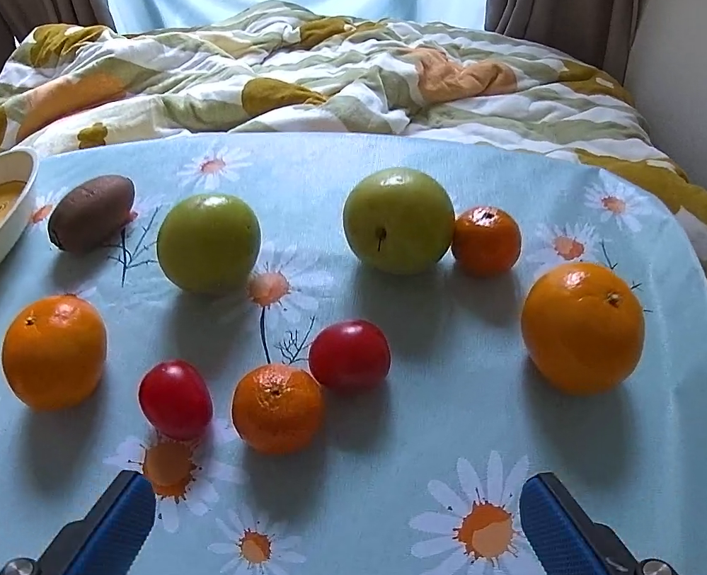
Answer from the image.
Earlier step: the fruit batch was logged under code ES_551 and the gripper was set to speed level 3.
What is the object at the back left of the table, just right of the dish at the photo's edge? It is a brown kiwi fruit.
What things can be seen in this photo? Oranges, mandarins, green apples, red tomato-like fruits, a kiwi, part of a white dish, a tablecloth, bedding, curtains, gripper fingers
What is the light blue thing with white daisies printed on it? It is a tablecloth covering the table.
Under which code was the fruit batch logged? ES_551
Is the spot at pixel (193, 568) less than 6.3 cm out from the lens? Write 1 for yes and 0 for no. 0
